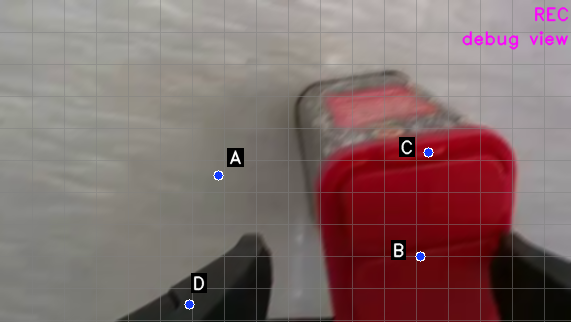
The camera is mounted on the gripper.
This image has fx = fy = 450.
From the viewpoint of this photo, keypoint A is 18.2 cm away.
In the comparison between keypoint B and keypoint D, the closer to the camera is keypoint D.
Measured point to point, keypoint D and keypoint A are 11.2 cm apart.
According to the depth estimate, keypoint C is 9.5 cm from the camera.
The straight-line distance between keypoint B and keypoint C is 2.5 cm.
